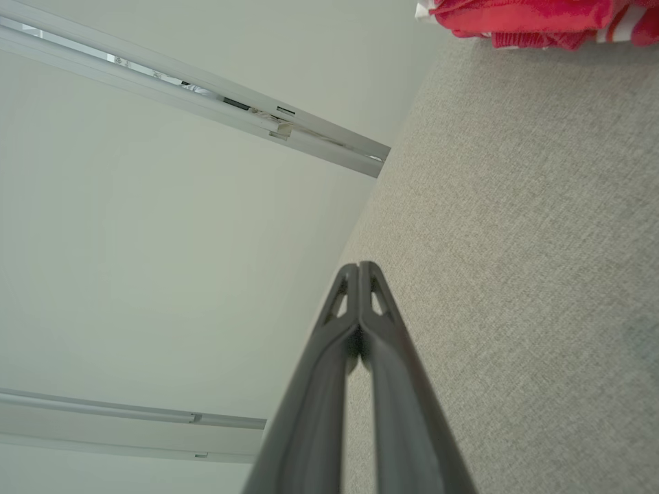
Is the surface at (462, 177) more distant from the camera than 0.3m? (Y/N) N.
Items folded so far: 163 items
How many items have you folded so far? You have folded 163 items so far.
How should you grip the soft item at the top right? Pinch a fold and lift gently
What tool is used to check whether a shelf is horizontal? A spirit level
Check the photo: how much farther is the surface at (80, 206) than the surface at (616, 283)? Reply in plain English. It's 0.605m deeper.
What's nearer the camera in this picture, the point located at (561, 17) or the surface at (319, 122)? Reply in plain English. The closer one is the point located at (561, 17).
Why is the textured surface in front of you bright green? It isn't green; the textured surface is a beige-grey colour.
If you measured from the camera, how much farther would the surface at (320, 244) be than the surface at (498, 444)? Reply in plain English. That's about 0.675m.
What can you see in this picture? Your gripper points over a beige-grey textured surface with some folded red and white fabric at the top right, beside pale panels with metallic rails.
